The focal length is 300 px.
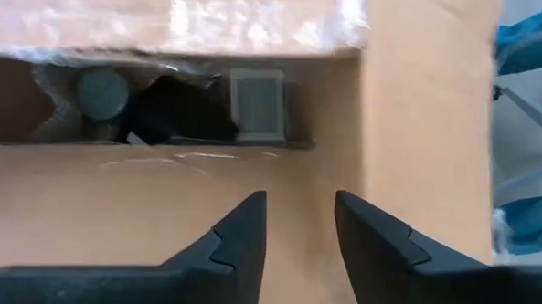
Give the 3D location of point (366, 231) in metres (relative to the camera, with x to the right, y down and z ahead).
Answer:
(0.025, 0.021, 0.077)

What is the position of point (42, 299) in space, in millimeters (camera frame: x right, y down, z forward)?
(-28, 18, 36)

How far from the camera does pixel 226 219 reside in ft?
0.26

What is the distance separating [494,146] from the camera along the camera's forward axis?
115.6 centimetres

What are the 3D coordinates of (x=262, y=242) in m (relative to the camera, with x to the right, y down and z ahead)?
(-0.002, 0.027, 0.089)

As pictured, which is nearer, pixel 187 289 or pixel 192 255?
pixel 187 289

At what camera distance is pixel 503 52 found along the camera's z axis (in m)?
0.85

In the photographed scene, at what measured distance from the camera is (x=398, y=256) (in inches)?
2.43

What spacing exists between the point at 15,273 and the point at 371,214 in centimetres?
7.5

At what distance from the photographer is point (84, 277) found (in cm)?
3.5

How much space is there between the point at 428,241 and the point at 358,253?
0.85 inches

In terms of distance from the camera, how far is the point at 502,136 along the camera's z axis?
45.64 inches

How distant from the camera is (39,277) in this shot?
3.5 cm

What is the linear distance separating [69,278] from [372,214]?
7.1cm

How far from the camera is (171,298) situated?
3.5 centimetres

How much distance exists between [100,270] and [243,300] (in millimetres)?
41

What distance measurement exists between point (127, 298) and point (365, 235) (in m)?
0.06

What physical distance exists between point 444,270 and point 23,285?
2.54 inches

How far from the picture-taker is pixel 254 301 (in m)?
0.08
